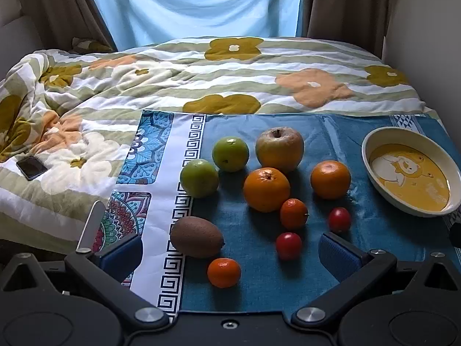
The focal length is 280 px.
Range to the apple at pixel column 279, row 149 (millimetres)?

385 millimetres

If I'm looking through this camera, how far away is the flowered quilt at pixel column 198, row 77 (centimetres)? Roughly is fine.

108 centimetres

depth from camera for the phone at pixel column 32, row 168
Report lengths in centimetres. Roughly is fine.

74 centimetres

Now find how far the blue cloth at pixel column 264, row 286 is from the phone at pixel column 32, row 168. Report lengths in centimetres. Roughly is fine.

83 centimetres

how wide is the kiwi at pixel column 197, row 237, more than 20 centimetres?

No

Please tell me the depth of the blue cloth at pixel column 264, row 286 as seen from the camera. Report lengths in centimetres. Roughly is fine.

30 centimetres

